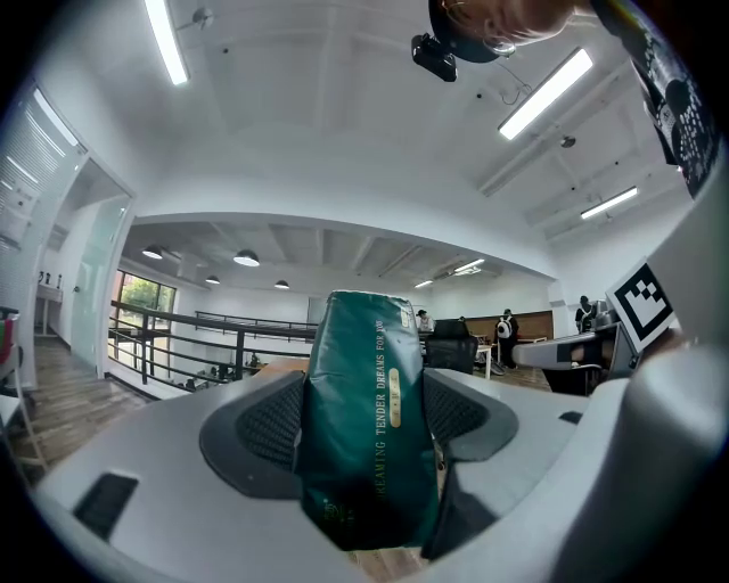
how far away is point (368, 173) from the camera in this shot Roughly 1990 mm.
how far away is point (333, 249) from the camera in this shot Roughly 5711 mm.
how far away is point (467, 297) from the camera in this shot Roughly 5554 mm.
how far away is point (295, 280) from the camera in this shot Roughly 6405 mm.
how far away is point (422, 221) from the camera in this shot Roughly 2012 mm.
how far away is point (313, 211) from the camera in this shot Roughly 1700 mm.
